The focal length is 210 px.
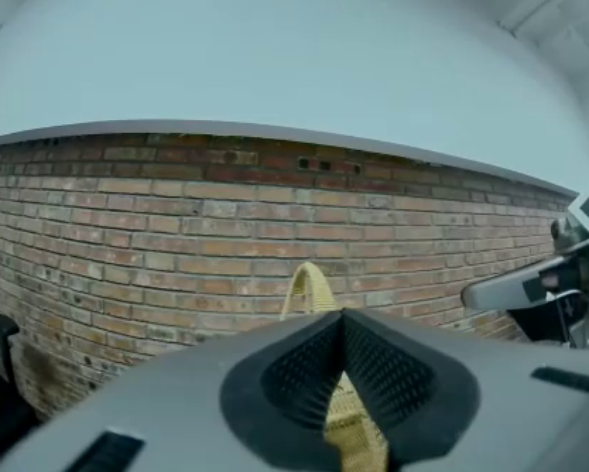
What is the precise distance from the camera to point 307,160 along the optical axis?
0.709m

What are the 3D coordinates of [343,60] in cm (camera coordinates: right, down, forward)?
(14.7, -60.7, 57.7)

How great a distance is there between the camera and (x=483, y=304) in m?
0.147

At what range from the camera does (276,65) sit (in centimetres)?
56.0

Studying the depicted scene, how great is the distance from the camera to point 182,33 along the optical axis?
536mm

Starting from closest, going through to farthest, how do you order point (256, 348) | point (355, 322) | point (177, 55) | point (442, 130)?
point (256, 348) < point (355, 322) < point (177, 55) < point (442, 130)

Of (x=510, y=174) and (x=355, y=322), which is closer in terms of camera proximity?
(x=355, y=322)

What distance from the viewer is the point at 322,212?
71.1 centimetres

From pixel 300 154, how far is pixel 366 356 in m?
0.705

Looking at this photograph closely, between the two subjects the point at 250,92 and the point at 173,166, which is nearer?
the point at 250,92

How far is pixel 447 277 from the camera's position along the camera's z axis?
74.5cm

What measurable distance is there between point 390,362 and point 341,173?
2.342 ft

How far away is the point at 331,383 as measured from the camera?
9.6 centimetres

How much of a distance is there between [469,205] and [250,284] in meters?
0.972

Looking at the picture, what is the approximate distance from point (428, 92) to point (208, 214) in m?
0.923

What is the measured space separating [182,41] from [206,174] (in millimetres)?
478

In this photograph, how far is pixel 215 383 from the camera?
0.172ft

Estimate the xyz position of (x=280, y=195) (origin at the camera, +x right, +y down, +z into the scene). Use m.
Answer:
(-0.048, -0.131, 0.702)

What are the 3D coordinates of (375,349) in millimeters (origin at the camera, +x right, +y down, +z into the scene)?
(31, 48, 80)

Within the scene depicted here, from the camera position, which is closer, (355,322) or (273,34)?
(355,322)

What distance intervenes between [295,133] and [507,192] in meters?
1.169

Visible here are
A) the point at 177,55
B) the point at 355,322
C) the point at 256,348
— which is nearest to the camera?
the point at 256,348

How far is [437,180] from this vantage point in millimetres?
749
